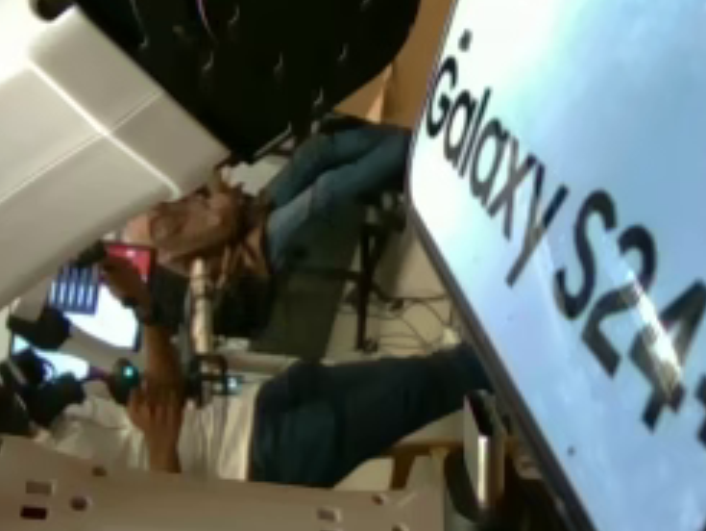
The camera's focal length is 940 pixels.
The camera depth at point column 275, row 298 is 361.8 centimeters.
The segment joining point column 373, row 399 and point column 350, row 445 has a length of 10.7 centimeters.
The actual distance between point column 15, row 18 and point column 401, row 520 is close to 26.2 centimeters.
When point column 373, row 399 and point column 73, row 105 are compared by camera distance, the farther is point column 373, row 399.
Out of point column 15, row 18 and point column 350, row 445, closest to the camera is point column 15, row 18.
The distance from point column 145, row 119 to point column 275, row 298 is 337.9 centimeters.
Point column 401, row 520 lies at roughly 41.3 centimeters from the camera.
Seen from the camera, point column 145, row 119 lies at a depth of 25.0 centimeters.
